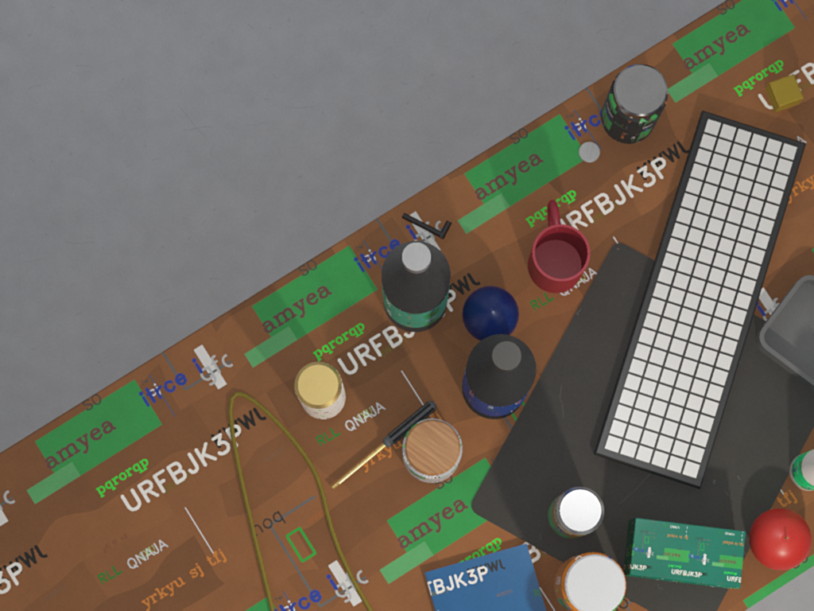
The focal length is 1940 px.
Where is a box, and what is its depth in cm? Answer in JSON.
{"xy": [684, 553], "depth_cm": 219.9}
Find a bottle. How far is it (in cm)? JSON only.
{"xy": [416, 286], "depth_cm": 208.6}
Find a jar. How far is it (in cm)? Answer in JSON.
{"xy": [432, 450], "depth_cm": 217.9}
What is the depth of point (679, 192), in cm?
231.9
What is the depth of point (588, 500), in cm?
214.5
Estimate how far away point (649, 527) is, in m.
2.203
